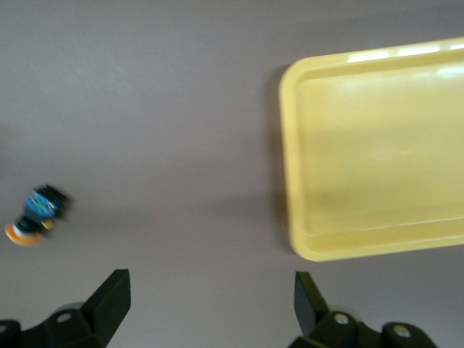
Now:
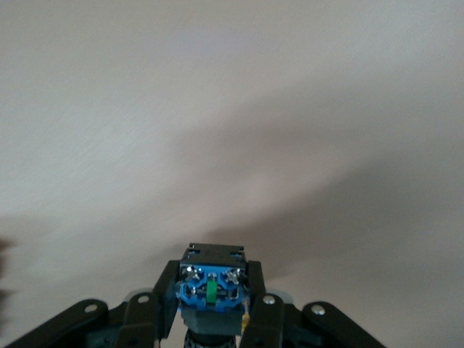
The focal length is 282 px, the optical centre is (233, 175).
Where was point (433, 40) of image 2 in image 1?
[234, 111]
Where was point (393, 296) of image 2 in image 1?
[187, 228]
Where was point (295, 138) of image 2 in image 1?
[157, 135]
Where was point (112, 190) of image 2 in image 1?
[60, 129]
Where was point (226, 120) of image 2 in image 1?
[126, 115]
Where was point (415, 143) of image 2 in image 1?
[214, 156]
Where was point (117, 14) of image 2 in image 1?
[86, 45]
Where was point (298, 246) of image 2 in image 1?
[146, 187]
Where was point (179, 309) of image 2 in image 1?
on the gripper
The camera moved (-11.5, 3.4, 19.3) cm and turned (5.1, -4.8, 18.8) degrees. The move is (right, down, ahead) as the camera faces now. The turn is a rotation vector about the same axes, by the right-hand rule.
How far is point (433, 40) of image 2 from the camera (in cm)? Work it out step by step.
Same point in image 1: (234, 111)
Lens distortion: small
With the camera's turn undone = (234, 111) rotated by (-5.1, 4.8, -18.8) degrees = (241, 136)
Disparity in x = 241 - 433 = -192 px
Pixels from centre = 241 - 233 = 8 px
Depth = (focal length · move right - pixels from centre · move ahead) / disparity = (282 · (-11.5) - 8 · 19.3) / (-192) = (-3243 - 154.4) / (-192) = -3397.4 / (-192) = 17.7 cm
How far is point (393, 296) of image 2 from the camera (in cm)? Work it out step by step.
Same point in image 1: (187, 228)
Lens distortion: small
With the camera's turn undone = (187, 228) rotated by (-5.1, 4.8, -18.8) degrees = (234, 262)
Disparity in x = 234 - 393 = -159 px
Pixels from centre = 234 - 233 = 1 px
Depth = (focal length · move right - pixels from centre · move ahead) / disparity = (282 · (-11.5) - 1 · 19.3) / (-159) = (-3243 - 19.3) / (-159) = -3262.3 / (-159) = 20.5 cm
